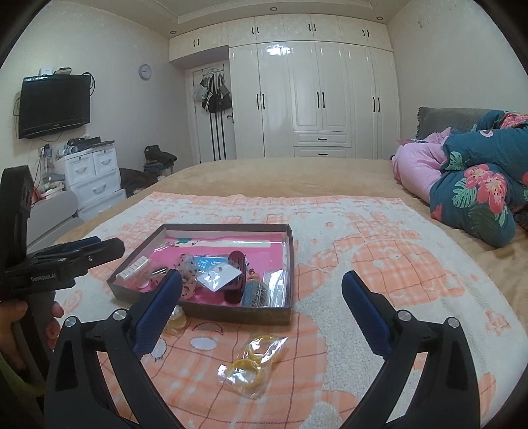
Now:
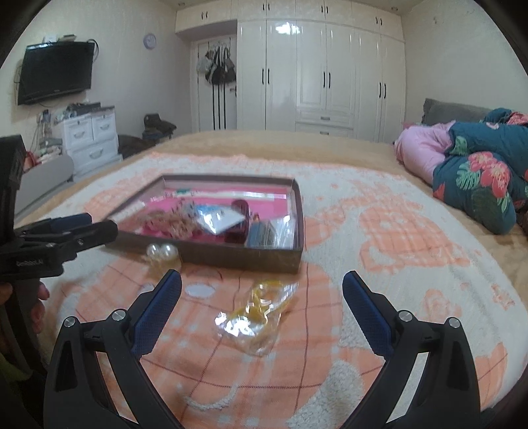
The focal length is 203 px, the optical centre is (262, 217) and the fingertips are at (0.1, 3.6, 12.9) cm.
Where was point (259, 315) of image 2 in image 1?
[253, 367]
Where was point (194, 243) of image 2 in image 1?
[197, 303]
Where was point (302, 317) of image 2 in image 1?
[290, 366]
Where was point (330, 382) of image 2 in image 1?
[311, 419]
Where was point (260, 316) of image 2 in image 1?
[253, 368]
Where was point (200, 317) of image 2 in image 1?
[204, 367]
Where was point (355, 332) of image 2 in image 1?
[337, 377]
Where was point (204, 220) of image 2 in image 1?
[204, 278]
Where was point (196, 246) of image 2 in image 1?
[198, 305]
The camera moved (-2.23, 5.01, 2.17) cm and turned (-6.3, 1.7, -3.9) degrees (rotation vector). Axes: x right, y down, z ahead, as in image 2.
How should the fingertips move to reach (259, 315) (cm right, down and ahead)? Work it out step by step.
In image 1: (253, 367)
Lens distortion: too large to triangulate
Estimated depth ~ 16.6 cm
Right of the camera ~ -0.2 cm
Down from the camera ~ 8.8 cm
From the fingertips = (right, down, depth) - fingertips = (-0.2, 8.8, 16.6) - (0.1, 3.6, 12.9) = (-0.3, 5.2, 3.7) cm
Between the fingers? no
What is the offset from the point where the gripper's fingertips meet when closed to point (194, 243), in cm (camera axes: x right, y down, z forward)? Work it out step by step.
In image 1: (197, 303)
Lens distortion: too large to triangulate
Estimated depth ~ 22.0 cm
Right of the camera ~ -7.6 cm
Down from the camera ~ 2.9 cm
From the fingertips = (right, down, depth) - fingertips = (-7.6, 2.9, 22.0) - (0.1, 3.6, 12.9) = (-7.7, -0.7, 9.1) cm
Between the fingers? no
